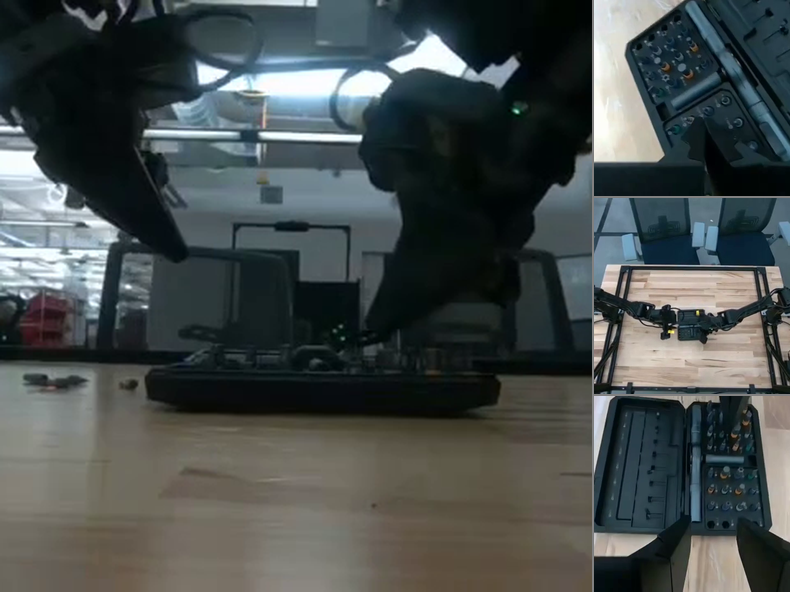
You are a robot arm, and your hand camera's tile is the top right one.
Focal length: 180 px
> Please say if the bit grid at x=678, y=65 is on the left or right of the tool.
Left.
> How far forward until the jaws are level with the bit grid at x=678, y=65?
0.062 meters.
